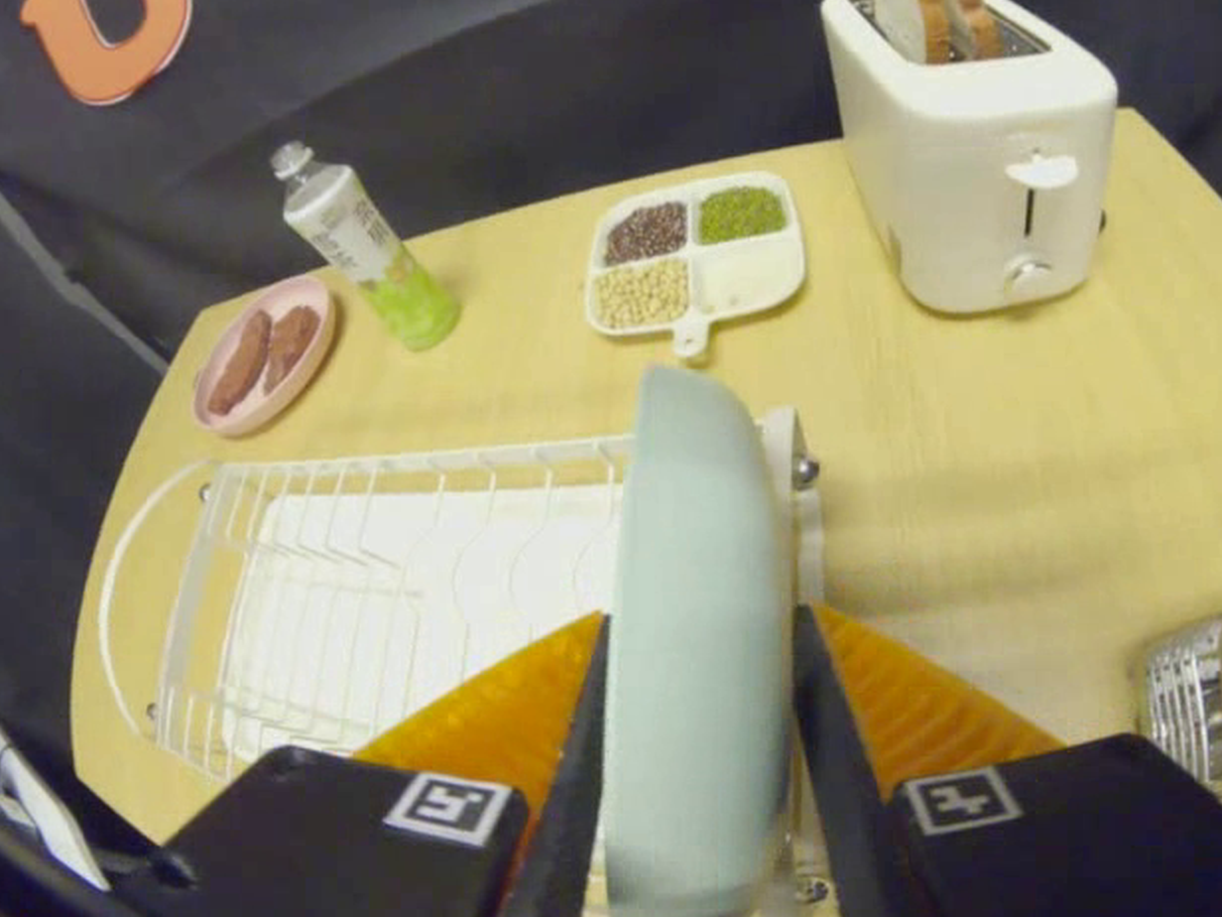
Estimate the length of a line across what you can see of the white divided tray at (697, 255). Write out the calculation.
True size ≈ 17.7 cm
Edge pixels: (584, 296), (801, 242)
Apparent size = √((801 - 584)² + (296 - 242)²) = 224 px
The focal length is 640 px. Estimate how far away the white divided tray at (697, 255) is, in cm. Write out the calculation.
Depth = focal length · true size / apparent size = 640 · 17.7 / 224 = 50.6 cm
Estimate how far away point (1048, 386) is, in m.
0.352
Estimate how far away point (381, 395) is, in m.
0.492
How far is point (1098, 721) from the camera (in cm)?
21.3
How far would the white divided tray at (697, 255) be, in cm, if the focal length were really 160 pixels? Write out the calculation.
Depth = focal length · true size / apparent size = 160 · 17.7 / 224 = 12.6 cm
